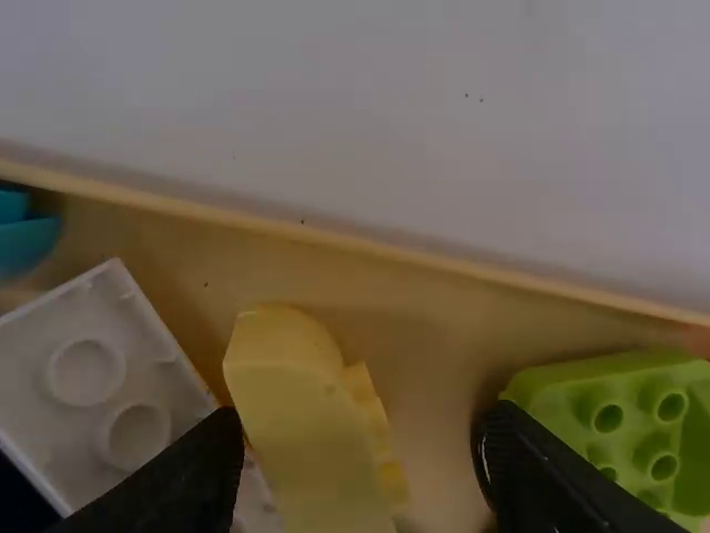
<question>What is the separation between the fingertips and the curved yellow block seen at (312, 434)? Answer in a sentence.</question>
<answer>The curved yellow block seen at (312, 434) sits 1.8 cm from the gripper's fingertips.</answer>
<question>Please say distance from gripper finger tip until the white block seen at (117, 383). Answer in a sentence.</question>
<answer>From the fingertips, the distance to the white block seen at (117, 383) comes to 5.3 cm.</answer>
